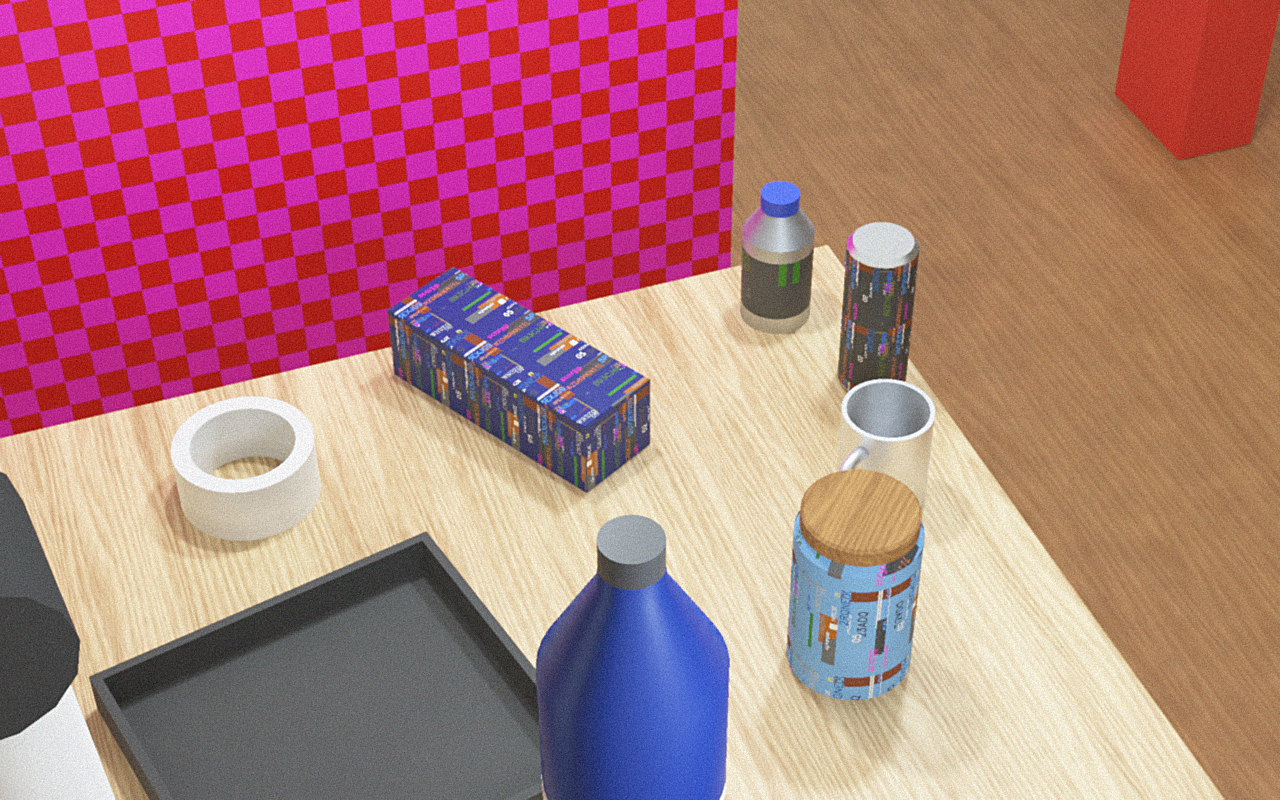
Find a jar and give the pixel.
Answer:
(854,584)

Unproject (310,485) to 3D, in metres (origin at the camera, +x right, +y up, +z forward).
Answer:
(-0.237, -0.061, 1.548)

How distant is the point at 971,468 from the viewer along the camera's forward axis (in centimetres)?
158.9

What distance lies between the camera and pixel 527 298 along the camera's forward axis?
2023 mm

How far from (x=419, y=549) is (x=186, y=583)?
0.545 ft

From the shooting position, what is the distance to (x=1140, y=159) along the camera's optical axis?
296.6cm

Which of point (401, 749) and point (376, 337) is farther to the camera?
point (376, 337)

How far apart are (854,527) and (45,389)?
86.0 cm

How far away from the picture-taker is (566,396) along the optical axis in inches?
61.13

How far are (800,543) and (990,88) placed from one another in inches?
73.45

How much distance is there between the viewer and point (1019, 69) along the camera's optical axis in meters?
3.137

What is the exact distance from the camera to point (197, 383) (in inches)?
76.72

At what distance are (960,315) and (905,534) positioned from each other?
4.618 feet

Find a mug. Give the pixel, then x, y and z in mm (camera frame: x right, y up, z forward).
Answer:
(892, 420), at (183, -15, 1560)

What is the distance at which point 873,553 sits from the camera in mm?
1330

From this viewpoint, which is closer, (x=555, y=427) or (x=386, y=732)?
(x=386, y=732)

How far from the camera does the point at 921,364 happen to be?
2643 mm

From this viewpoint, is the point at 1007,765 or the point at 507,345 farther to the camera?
the point at 507,345

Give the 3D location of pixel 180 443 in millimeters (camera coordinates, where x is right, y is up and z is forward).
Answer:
(-329, -31, 1544)
